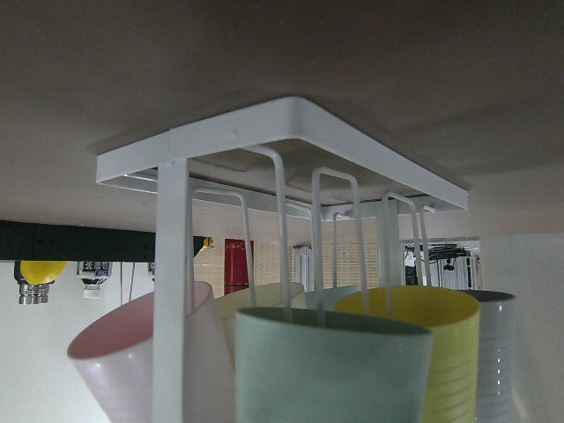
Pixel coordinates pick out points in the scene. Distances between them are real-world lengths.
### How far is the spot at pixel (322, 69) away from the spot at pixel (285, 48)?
It's about 1.6 cm.

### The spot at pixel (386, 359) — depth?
Depth: 12.7 cm.

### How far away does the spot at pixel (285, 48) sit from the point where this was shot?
Its depth is about 10.9 cm.

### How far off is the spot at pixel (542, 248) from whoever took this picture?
It's roughly 114.0 cm from the lens.

